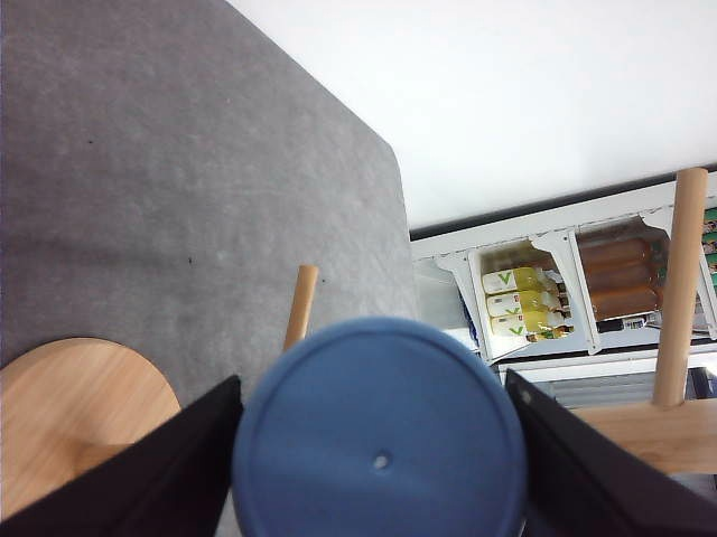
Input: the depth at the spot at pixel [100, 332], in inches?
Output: 13.1
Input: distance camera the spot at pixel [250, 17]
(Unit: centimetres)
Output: 57.4
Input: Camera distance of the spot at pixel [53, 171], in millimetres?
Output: 323
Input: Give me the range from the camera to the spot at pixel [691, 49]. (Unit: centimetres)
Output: 77.7
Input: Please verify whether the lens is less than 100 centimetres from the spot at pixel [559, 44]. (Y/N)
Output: Y
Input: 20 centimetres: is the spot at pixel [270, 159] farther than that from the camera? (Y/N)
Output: Y
